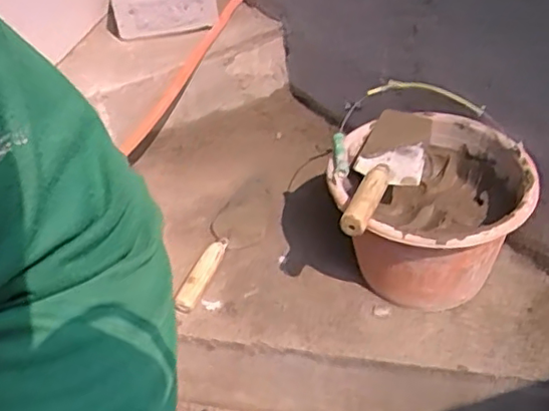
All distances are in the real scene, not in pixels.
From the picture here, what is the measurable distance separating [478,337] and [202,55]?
2.400 ft

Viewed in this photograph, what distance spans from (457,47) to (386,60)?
144 millimetres

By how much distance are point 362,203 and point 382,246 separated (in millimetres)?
99

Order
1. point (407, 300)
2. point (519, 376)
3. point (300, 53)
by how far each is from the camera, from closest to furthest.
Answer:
1. point (519, 376)
2. point (407, 300)
3. point (300, 53)

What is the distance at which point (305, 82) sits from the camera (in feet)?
4.24

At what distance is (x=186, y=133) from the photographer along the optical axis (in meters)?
1.37

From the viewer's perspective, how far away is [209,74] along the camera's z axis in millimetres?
1246

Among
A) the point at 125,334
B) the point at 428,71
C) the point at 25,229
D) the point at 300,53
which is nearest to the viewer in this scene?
the point at 25,229

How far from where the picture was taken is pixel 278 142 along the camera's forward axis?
51.22 inches

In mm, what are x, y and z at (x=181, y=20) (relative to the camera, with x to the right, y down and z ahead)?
(-184, -365, 1268)

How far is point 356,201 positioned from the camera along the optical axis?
0.77 metres

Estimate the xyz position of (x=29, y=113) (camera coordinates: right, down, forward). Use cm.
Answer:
(-8.8, -3.3, 23.3)

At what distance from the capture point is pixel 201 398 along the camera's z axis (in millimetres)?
1025

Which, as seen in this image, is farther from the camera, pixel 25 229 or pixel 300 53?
pixel 300 53

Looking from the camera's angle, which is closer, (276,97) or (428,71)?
(428,71)

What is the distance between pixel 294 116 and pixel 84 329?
1.11 m

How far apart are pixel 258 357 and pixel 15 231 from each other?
750mm

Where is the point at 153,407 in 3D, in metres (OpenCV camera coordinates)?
(-0.049, 0.082, 0.262)

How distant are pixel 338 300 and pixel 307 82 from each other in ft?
1.66

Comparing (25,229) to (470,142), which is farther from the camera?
(470,142)

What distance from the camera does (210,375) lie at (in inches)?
38.89

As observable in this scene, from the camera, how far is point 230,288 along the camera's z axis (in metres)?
1.01

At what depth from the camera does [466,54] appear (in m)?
0.94
